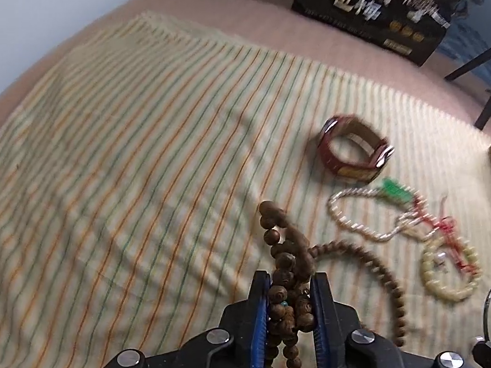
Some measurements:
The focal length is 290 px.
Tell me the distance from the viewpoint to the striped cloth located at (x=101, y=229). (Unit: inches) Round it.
approx. 6in
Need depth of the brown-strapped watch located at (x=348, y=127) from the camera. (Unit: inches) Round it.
approx. 9in
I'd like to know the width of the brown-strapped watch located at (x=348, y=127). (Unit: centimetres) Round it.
approx. 5cm
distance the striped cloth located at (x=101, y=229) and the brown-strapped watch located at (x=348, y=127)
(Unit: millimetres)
approx. 198mm
